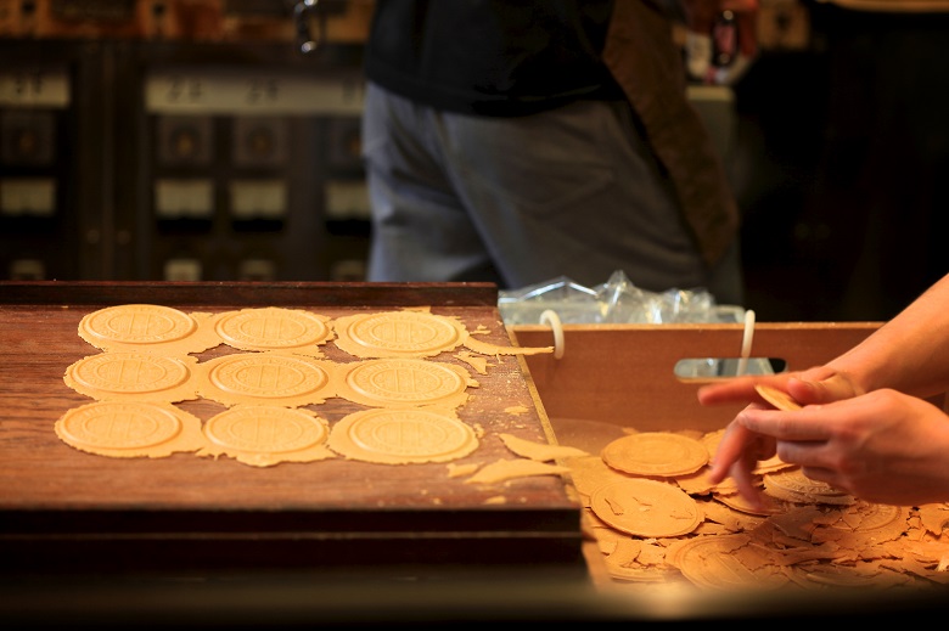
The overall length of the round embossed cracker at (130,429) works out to 0.4 feet.
